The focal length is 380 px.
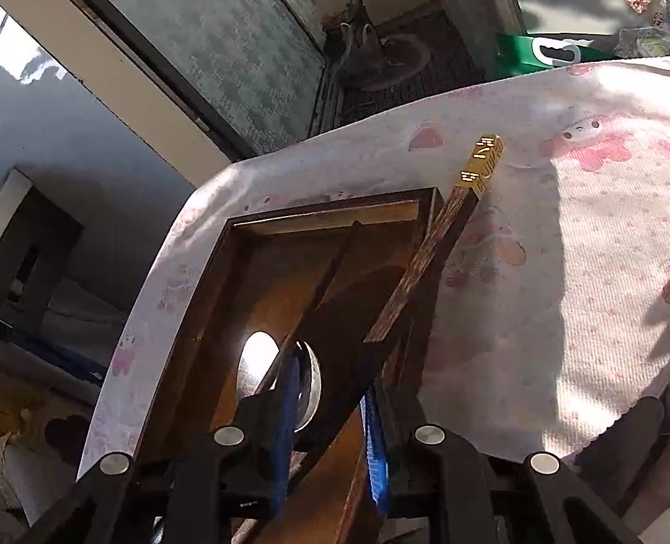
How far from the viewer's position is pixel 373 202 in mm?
230

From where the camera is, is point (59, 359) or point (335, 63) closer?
point (59, 359)

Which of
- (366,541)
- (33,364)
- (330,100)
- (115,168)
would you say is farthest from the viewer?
(330,100)

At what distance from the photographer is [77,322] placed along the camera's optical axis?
0.963 m

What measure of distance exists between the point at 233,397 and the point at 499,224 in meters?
0.194

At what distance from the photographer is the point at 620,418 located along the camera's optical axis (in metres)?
0.119

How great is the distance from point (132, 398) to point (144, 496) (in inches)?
11.48

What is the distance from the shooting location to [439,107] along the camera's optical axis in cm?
28.2

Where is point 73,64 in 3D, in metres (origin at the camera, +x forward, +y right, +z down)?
(0.462, -0.446, -0.354)

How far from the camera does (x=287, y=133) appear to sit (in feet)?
3.752

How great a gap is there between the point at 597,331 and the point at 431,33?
1.825 metres

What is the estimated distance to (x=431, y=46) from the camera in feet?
4.737

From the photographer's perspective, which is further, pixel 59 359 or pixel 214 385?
pixel 59 359

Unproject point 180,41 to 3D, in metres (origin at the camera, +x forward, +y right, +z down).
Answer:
(0.768, -0.387, -0.578)

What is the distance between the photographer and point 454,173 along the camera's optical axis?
24.0 centimetres

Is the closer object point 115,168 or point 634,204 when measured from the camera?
point 634,204

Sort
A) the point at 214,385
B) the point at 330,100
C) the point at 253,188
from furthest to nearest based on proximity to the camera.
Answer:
1. the point at 330,100
2. the point at 253,188
3. the point at 214,385

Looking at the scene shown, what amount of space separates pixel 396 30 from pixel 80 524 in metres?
2.132

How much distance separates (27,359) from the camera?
90.0 centimetres

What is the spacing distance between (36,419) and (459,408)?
4.157ft

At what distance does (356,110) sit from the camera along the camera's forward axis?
56.26 inches

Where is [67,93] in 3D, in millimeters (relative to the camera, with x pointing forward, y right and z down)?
(492, -472, -314)

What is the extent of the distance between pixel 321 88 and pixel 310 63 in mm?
128
